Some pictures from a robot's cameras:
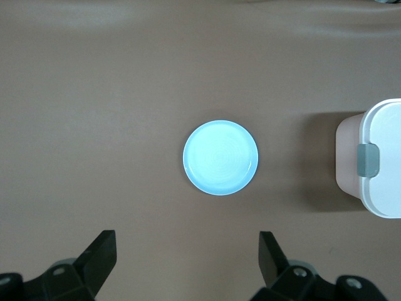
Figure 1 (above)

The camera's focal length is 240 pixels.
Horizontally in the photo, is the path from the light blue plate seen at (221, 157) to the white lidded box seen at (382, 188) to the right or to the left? right
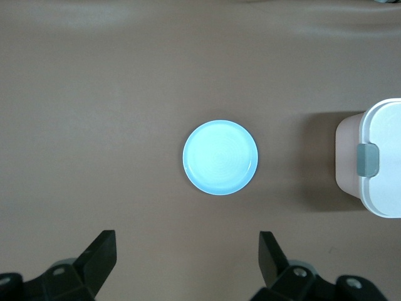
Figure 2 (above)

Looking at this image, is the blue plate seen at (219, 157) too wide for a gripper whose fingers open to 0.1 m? yes
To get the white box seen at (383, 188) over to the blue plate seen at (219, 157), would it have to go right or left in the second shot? left
